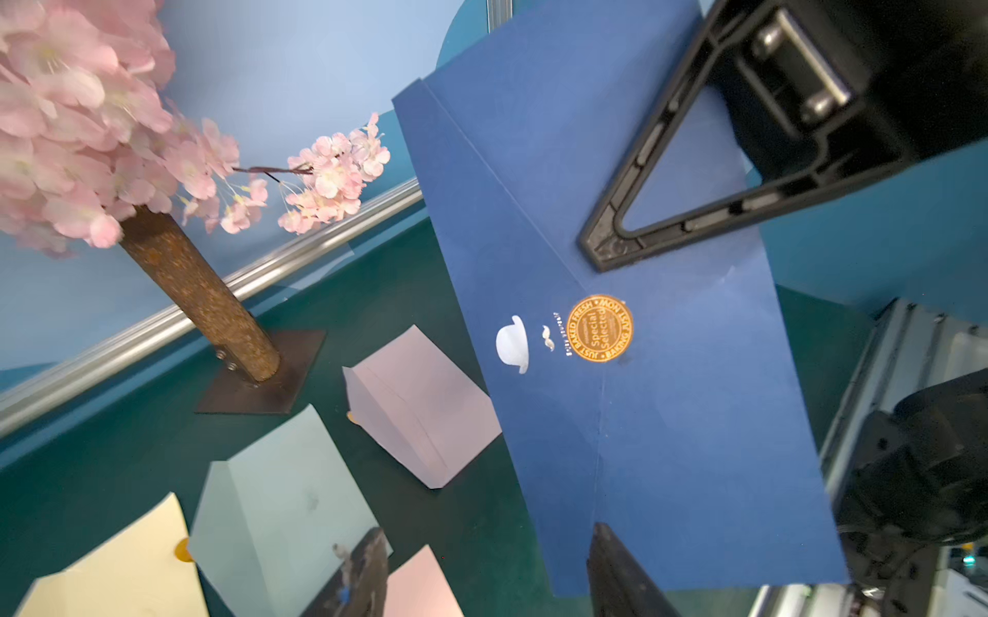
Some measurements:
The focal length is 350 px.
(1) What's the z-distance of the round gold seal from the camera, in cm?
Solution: 13
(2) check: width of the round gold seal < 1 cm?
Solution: No
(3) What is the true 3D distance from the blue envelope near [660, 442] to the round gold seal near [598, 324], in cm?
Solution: 5
